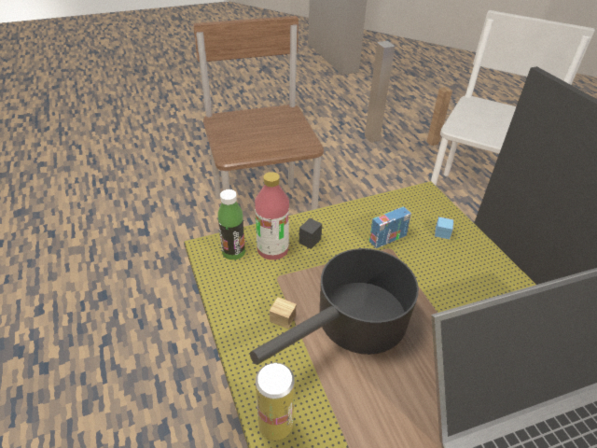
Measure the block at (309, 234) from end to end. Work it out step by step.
Real span: about 5.6 cm
Endpoints: (304, 244), (316, 221)
Apparent span = sqrt((316 - 304)^2 + (244 - 221)^2) = 26 px
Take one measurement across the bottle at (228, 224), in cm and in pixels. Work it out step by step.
Real span: about 4.6 cm
Endpoints: (219, 226), (243, 223)
Apparent span = sqrt((243 - 219)^2 + (226 - 223)^2) = 24 px
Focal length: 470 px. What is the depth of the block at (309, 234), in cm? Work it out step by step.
Distance = focal length * real span / apparent span = 470 * 5.6 / 26 = 101.2 cm
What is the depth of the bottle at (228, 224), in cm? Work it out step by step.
Distance = focal length * real span / apparent span = 470 * 4.6 / 24 = 90.1 cm
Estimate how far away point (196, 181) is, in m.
2.465
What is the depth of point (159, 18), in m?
4.320
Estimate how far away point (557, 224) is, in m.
1.135
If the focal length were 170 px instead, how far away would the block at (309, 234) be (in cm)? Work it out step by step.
Distance = focal length * real span / apparent span = 170 * 5.6 / 26 = 36.6 cm
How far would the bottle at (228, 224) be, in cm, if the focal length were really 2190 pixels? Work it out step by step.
Distance = focal length * real span / apparent span = 2190 * 4.6 / 24 = 419.8 cm
